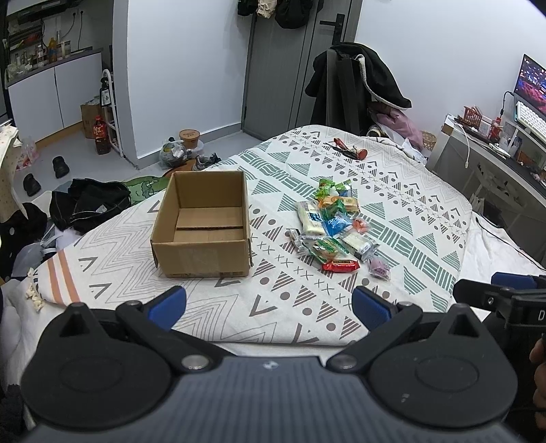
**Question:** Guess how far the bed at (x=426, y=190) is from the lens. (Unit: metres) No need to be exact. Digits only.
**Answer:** 0.73

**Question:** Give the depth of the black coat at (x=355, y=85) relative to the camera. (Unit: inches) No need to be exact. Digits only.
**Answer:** 35

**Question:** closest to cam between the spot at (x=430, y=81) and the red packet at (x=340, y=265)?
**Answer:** red packet at (x=340, y=265)

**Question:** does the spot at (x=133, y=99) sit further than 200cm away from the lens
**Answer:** No.

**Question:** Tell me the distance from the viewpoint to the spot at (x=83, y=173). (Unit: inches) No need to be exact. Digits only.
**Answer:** 54

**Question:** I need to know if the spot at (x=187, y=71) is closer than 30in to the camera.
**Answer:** No.

